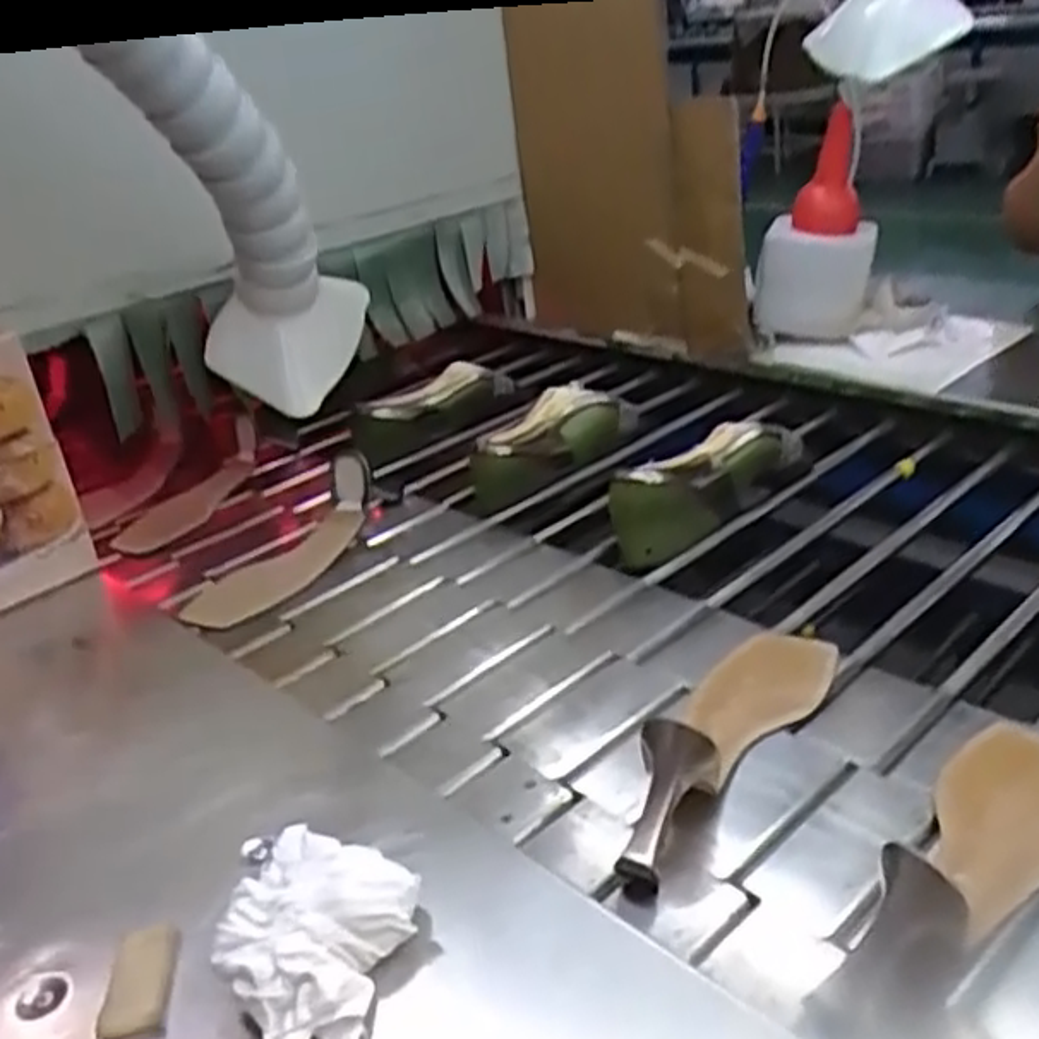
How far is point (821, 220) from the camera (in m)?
1.19
